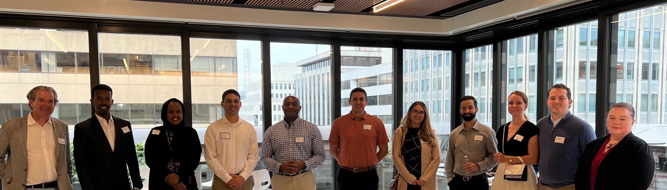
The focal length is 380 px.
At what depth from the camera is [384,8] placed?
4430 millimetres

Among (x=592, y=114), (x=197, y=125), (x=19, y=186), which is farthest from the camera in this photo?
(x=197, y=125)

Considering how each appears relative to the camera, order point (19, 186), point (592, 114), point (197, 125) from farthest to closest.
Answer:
point (197, 125), point (592, 114), point (19, 186)

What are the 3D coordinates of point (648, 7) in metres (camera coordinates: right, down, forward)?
(2.86, -0.79, 3.47)

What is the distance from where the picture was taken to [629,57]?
3.62m

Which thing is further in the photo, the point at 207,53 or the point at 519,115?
the point at 207,53

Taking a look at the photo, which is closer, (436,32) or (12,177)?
(12,177)

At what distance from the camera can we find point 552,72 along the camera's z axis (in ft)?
14.5

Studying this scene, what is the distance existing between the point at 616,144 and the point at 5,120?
230 inches

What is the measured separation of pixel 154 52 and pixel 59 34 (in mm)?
1000

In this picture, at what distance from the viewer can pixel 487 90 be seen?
542cm

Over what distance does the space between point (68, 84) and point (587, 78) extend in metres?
5.73

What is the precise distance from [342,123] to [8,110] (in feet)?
12.1

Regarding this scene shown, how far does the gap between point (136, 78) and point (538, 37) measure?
4.84 m

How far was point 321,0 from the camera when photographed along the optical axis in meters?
4.44

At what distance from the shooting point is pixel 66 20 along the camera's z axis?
425 cm

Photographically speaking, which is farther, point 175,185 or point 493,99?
point 493,99

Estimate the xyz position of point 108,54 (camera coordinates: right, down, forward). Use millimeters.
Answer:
(-2654, -474, 4500)

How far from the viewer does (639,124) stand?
363 centimetres

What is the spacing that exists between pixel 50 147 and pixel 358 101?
278 cm

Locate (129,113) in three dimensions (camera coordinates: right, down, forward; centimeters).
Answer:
(-246, 22, 461)

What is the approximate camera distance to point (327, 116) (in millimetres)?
5430

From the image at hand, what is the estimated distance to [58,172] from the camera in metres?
3.30
